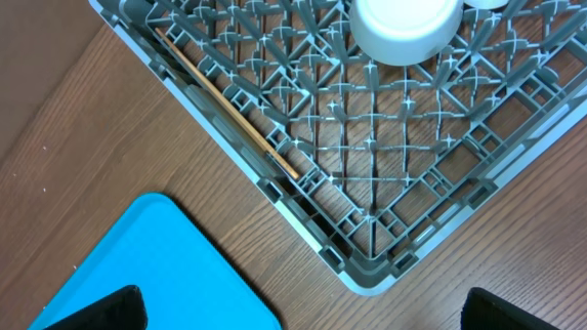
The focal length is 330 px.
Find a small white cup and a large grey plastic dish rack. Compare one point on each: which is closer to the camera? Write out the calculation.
Small white cup: at (404, 30), depth ≈ 31.5 cm
Large grey plastic dish rack: at (308, 42), depth ≈ 41.7 cm
Compare the depths: 31.5 < 41.7
Closer to the camera: small white cup
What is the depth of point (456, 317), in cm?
39.5
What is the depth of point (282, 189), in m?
0.35
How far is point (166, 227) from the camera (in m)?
0.49
